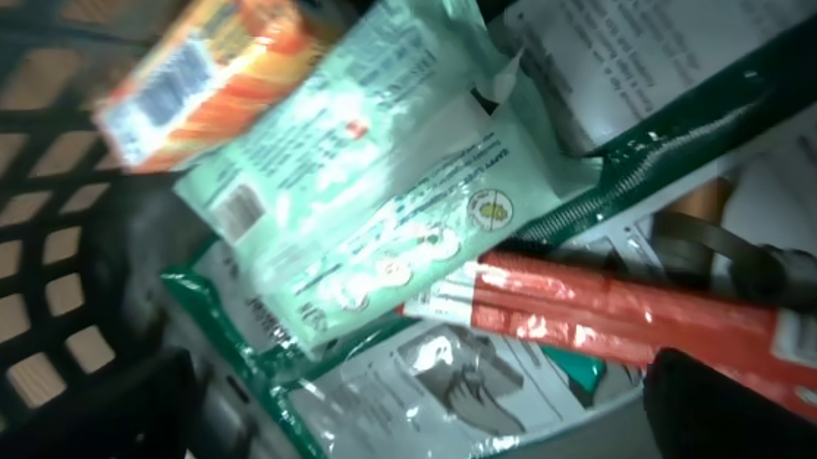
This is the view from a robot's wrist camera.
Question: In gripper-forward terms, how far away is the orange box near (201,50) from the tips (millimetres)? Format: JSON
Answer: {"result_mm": 59}

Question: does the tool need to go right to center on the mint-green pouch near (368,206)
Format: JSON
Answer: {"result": false}

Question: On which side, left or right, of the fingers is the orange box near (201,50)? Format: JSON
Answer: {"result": "left"}

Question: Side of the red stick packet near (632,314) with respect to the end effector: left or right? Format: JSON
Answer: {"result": "right"}

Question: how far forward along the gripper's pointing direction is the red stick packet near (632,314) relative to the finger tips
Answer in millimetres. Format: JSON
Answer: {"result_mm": 43}

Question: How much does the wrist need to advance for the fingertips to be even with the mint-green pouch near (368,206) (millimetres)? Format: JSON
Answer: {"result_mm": 59}

